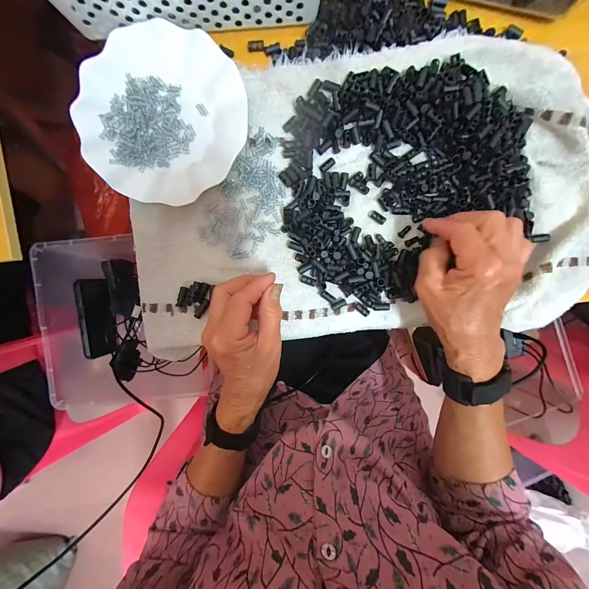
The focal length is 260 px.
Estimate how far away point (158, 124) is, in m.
0.279
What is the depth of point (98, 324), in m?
0.555
